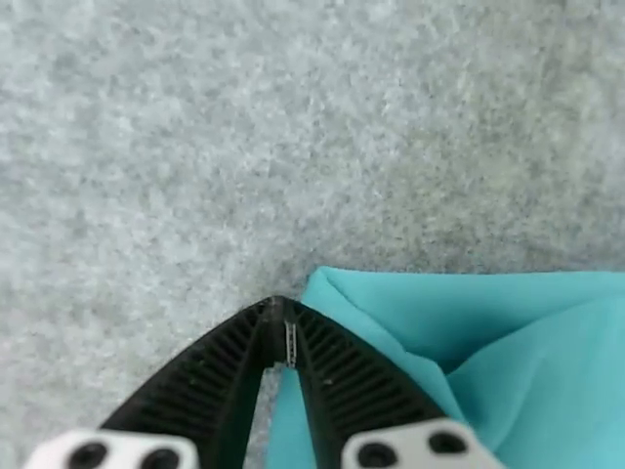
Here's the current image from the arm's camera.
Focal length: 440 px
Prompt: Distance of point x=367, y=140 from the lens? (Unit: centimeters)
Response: about 12.2 centimetres

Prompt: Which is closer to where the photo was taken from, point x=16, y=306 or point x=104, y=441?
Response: point x=104, y=441

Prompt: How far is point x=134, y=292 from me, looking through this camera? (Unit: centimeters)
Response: about 12.4 centimetres

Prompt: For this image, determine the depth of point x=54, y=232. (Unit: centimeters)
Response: about 11.8 centimetres

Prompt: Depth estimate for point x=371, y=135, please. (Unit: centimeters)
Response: about 12.1 centimetres

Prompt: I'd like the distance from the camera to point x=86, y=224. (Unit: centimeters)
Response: about 11.9 centimetres

